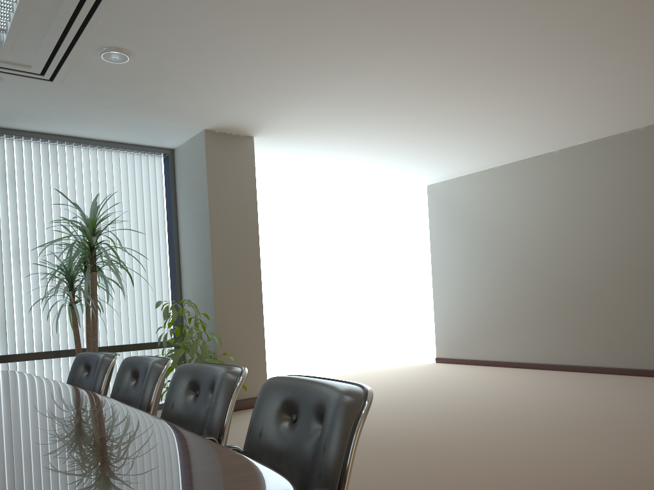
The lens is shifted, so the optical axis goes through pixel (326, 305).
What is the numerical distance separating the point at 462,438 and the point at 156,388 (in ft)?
8.25

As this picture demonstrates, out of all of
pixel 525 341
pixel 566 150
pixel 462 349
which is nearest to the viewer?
pixel 566 150

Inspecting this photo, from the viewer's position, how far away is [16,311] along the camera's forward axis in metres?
5.74

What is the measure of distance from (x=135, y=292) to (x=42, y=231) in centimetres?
115

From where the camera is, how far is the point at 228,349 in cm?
609

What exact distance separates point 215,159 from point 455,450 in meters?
3.91

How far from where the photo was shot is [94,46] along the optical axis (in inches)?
158

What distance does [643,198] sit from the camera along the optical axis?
6.86 meters

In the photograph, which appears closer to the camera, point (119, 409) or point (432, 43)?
point (119, 409)

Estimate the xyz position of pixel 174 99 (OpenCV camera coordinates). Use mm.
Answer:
(-1385, -1864, 5101)

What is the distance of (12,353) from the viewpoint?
5.69m

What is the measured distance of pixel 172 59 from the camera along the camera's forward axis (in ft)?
14.1

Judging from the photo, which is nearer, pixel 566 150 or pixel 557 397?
pixel 557 397

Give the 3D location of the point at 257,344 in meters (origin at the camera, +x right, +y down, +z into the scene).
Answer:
(-0.78, 0.45, 6.30)

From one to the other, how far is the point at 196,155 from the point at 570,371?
560 cm

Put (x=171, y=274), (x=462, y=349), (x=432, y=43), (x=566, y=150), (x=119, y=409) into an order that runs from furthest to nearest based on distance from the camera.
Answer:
(x=462, y=349) → (x=566, y=150) → (x=171, y=274) → (x=432, y=43) → (x=119, y=409)

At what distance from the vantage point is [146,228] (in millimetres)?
6575

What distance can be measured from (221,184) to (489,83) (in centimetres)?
288

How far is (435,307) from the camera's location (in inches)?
378

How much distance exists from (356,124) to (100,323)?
3563 mm

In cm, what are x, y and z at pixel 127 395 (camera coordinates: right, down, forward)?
(-117, 53, 330)

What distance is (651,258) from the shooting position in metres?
6.81

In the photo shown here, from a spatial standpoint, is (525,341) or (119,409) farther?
(525,341)
